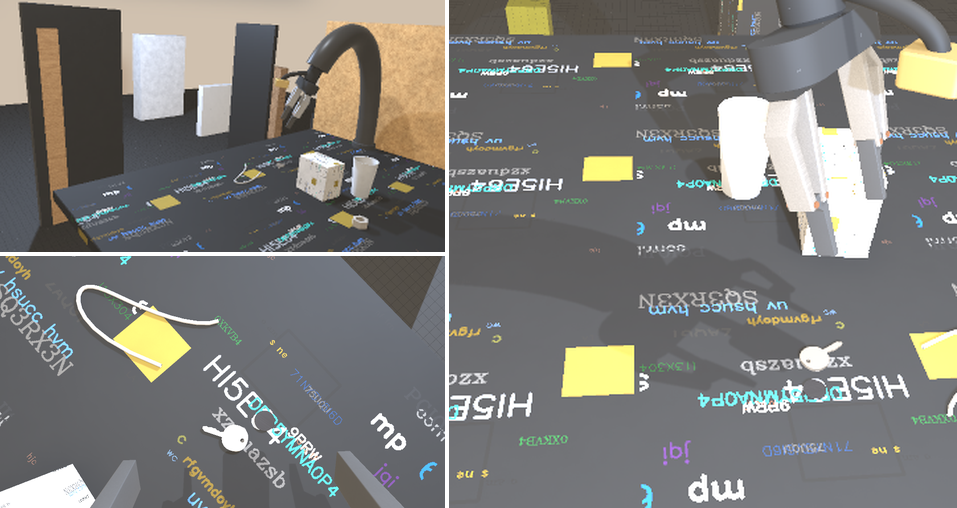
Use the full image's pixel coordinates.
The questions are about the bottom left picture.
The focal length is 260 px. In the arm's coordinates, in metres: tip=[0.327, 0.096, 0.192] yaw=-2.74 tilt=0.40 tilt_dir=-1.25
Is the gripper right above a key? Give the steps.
Key: pixel (231, 436)
Spot straight below the gripper: (224, 435)
Error right in the picture ≈ 0.007 m
Error up in the picture ≈ -0.002 m
Picture right, in the arm's axes = (cos(yaw), sin(yaw)) = (cos(-2.74), sin(-2.74)) = (-0.920, -0.391)
Picture up, in the arm's axes = (-sin(yaw), cos(yaw)) = (0.391, -0.920)
Move = error right * picture right + error up * picture up = 0.007 * (-0.920, -0.391) + (-0.002) * (0.391, -0.920) = (-0.007, -0.001) m
Target = tip + move = (0.327, 0.096) + (-0.007, -0.001) = (0.320, 0.095) m
Length of the move = sqrt((-0.007)^2 + (-0.001)^2) = 0.007 m
Lined up (within 0.02 m)? 0.007 < 0.02, so yes
